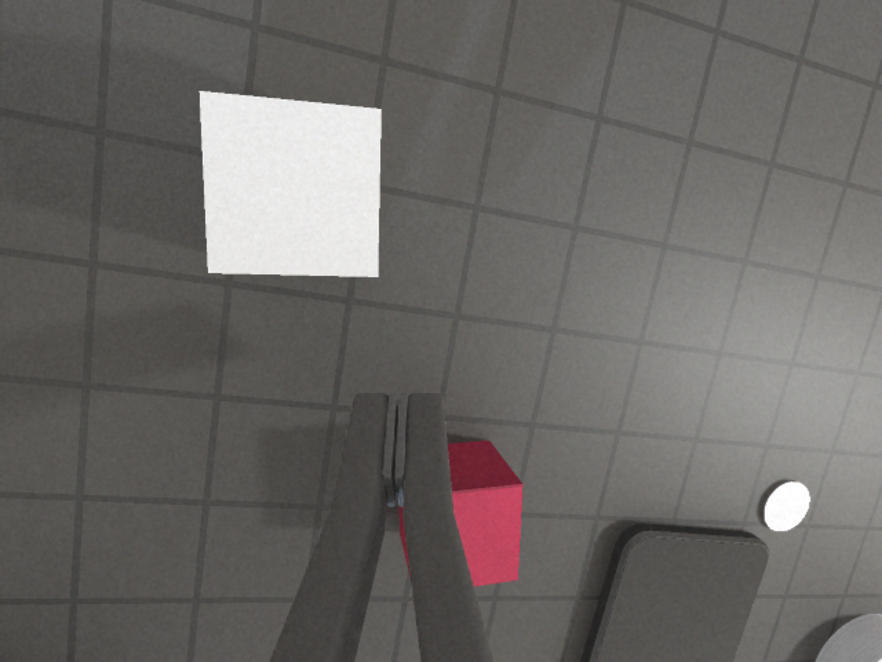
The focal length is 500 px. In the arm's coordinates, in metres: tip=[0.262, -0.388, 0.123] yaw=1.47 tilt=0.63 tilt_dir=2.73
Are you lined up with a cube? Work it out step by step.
Cube: pixel (290, 186)
Going straight down, the gripper lands at: (383, 369)
Offset right in the picture ≈ -0.024 m
Offset up in the picture ≈ 0.057 m
Picture right, in the arm's axes = (cos(yaw), sin(yaw)) = (cos(1.47), sin(1.47)) = (0.101, 0.995)
Picture up, in the arm's axes = (-sin(yaw), cos(yaw)) = (-0.995, 0.101)
Move = offset right * picture right + offset up * picture up = -0.024 * (0.101, 0.995) + 0.057 * (-0.995, 0.101) = (-0.059, -0.018) m
Goal = tip + move = (0.262, -0.388) + (-0.059, -0.018) = (0.203, -0.406) m
Length of the move = sqrt((-0.059)^2 + (-0.018)^2) = 0.062 m
Lined up (within 0.02 m)? 0.062 >= 0.02, so no
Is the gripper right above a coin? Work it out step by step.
Coin: pixel (784, 505)
Going straight down, the gripper lands at: (383, 369)
Offset right in the picture ≈ 0.176 m
Offset up in the picture ≈ -0.075 m
Picture right, in the arm's axes = (cos(yaw), sin(yaw)) = (cos(1.47), sin(1.47)) = (0.101, 0.995)
Picture up, in the arm's axes = (-sin(yaw), cos(yaw)) = (-0.995, 0.101)
Move = offset right * picture right + offset up * picture up = 0.176 * (0.101, 0.995) + (-0.075) * (-0.995, 0.101) = (0.092, 0.168) m
Goal = tip + move = (0.262, -0.388) + (0.092, 0.168) = (0.354, -0.220) m
Length of the move = sqrt(0.092^2 + 0.168^2) = 0.192 m
Lined up (within 0.02 m)? 0.192 >= 0.02, so no
